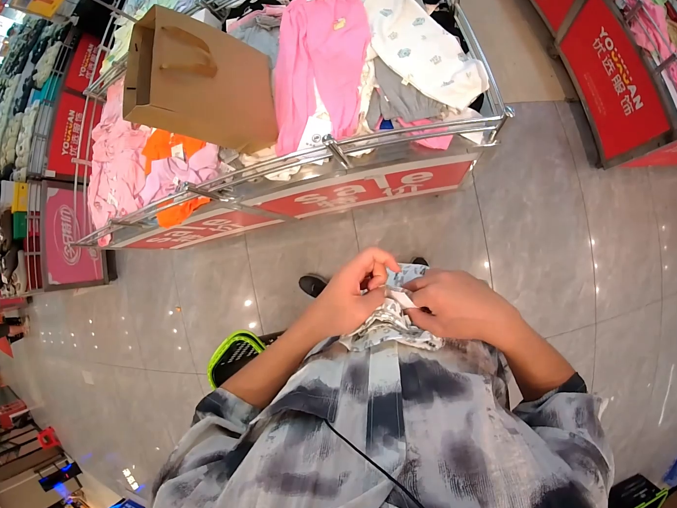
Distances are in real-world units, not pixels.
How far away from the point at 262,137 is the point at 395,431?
0.73m

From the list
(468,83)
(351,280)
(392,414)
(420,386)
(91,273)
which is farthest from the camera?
(91,273)

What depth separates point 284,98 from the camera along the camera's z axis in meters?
0.69

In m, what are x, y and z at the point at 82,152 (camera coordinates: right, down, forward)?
(-1.102, -0.443, 0.880)

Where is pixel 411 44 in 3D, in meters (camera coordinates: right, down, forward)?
(0.172, -0.507, 0.581)

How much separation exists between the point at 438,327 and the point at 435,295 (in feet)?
0.13

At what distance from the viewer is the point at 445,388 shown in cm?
26.6

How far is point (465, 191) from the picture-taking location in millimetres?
1249

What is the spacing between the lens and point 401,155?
68.6cm

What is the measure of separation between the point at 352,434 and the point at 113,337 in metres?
2.71

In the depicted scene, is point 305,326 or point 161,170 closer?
point 305,326

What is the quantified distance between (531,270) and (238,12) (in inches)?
64.05

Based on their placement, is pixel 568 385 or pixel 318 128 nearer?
pixel 568 385

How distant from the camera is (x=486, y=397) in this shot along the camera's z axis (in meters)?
0.25

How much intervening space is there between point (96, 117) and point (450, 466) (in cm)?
164.5

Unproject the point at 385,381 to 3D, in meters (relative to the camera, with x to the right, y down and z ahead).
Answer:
(0.048, 0.130, 0.287)

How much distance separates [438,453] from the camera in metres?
0.19

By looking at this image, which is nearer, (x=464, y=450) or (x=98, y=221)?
(x=464, y=450)

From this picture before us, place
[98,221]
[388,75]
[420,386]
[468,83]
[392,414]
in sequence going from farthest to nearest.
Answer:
1. [98,221]
2. [388,75]
3. [468,83]
4. [420,386]
5. [392,414]

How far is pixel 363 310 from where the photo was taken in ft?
1.12

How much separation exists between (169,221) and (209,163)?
24.3 cm

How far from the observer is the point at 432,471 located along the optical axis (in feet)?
0.58

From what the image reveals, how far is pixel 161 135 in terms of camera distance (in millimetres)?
813
